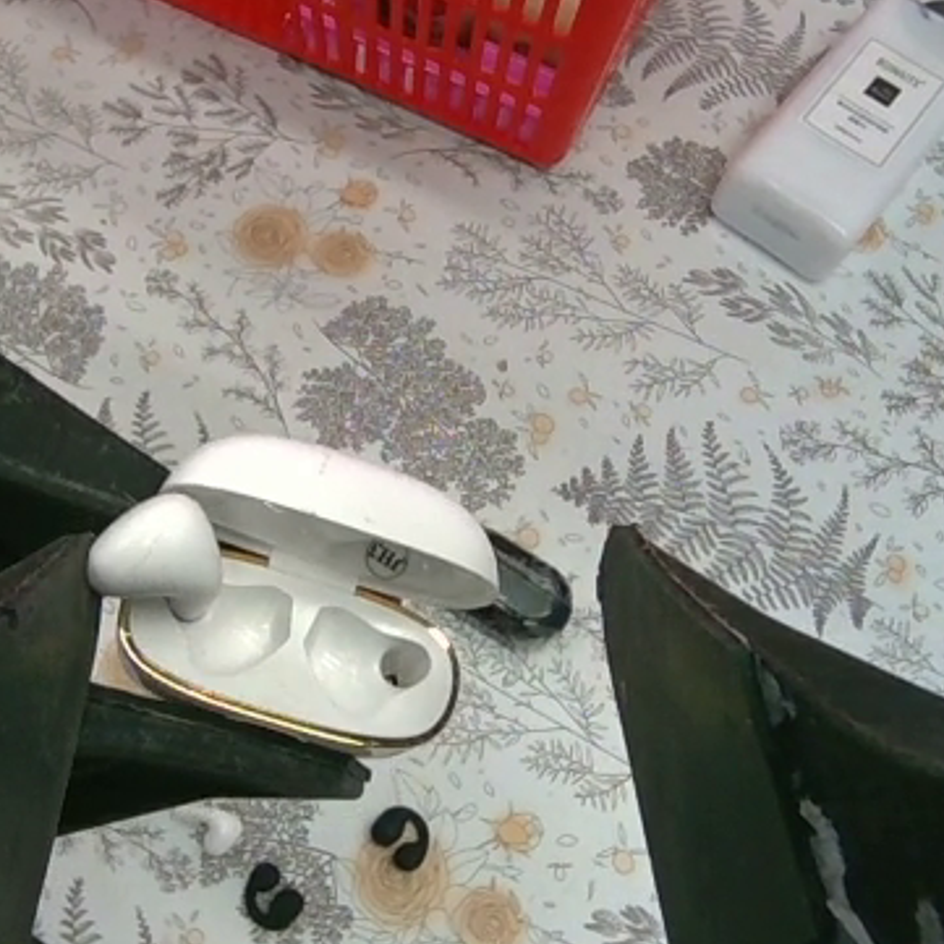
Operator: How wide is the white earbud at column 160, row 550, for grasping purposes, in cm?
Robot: Roughly 1.8 centimeters
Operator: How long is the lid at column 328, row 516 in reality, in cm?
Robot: Roughly 5.0 centimeters
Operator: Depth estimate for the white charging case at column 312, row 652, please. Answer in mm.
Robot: Roughly 155 millimeters
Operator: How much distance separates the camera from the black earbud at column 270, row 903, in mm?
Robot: Roughly 432 millimeters
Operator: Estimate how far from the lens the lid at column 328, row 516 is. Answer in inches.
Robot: Roughly 5.7 inches
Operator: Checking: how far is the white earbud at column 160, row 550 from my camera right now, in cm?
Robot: Roughly 14.3 centimeters
